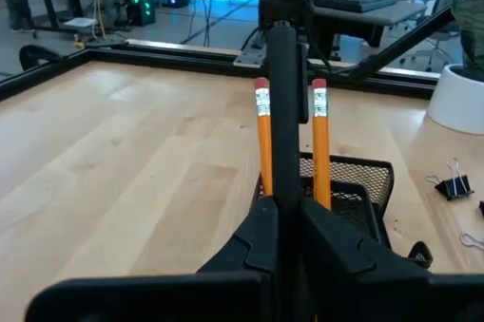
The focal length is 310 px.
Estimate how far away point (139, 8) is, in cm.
436.1
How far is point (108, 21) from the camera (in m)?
4.137
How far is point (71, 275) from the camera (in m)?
0.210
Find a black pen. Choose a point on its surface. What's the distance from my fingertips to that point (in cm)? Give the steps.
Where the fingertips would meet: at (287, 208), depth ≈ 11.0 cm
Black pen: at (281, 93), depth ≈ 9.6 cm
Ahead = object depth − fingertip depth = 9.6 − 11.0 = -1.4 cm
Right of the fingertips ≈ -0.3 cm
Down from the fingertips ≈ -3.8 cm
Distance = √(ahead² + right² + down²) = √((-1.4)² + (-0.3)² + (-3.8)²) = 4.1 cm
